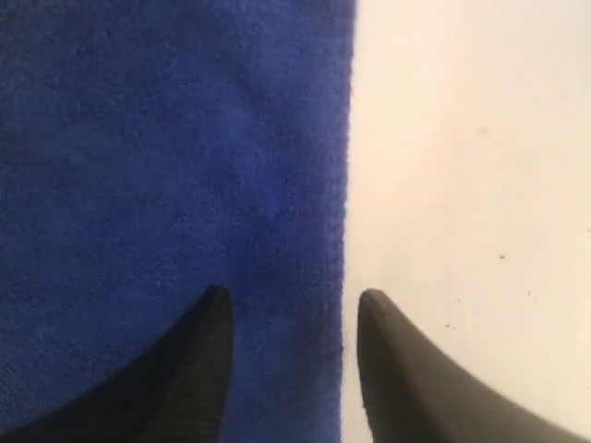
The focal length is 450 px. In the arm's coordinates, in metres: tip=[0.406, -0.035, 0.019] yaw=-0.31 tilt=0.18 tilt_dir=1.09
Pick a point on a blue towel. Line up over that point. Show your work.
Blue towel: at (173, 129)
Going straight down, the gripper lands at: (290, 307)
Offset right in the image ≈ -0.032 m
Offset up in the image ≈ 0.050 m
Image right, in the arm's axes = (cos(yaw), sin(yaw)) = (cos(-0.31), sin(-0.31)) = (0.952, -0.305)
Image up, in the arm's axes = (-sin(yaw), cos(yaw)) = (0.305, 0.952)
Move = offset right · image right + offset up · image up = -0.032 · (0.952, -0.305) + 0.050 · (0.305, 0.952) = (-0.015, 0.057) m
Goal = tip + move = (0.406, -0.035) + (-0.015, 0.057) = (0.391, 0.022) m
Distance to move = √((-0.015)² + 0.057²) = 0.059 m
Lined up to begin with (within 0.02 m)? 0.059 ≥ 0.02, so no
